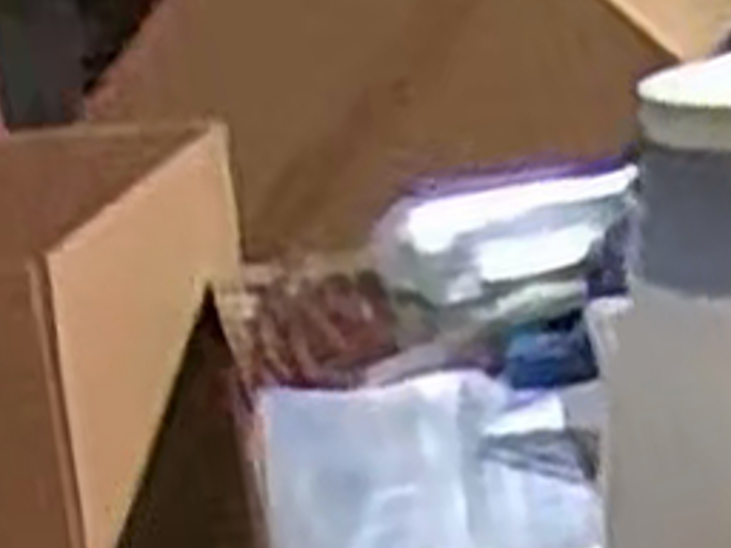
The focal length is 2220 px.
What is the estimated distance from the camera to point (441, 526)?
3.221 feet

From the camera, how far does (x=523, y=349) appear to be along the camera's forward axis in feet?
3.932

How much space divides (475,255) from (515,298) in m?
0.075

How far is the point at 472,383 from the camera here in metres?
1.170

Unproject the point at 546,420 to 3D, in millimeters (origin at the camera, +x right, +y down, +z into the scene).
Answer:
(92, 74, 1120)

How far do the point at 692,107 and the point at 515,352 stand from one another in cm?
46.0

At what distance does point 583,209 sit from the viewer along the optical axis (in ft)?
4.372

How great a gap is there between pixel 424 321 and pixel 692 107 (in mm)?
594

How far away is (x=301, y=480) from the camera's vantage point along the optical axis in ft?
3.807

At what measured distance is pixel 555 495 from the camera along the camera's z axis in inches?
39.48

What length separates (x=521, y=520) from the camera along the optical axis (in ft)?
3.303

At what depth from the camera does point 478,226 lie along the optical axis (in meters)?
1.369

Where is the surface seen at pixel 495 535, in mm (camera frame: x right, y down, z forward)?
(57, 115, 972)

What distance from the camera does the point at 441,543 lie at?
0.971 m

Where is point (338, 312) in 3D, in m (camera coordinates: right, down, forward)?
(-0.017, 0.024, 1.399)
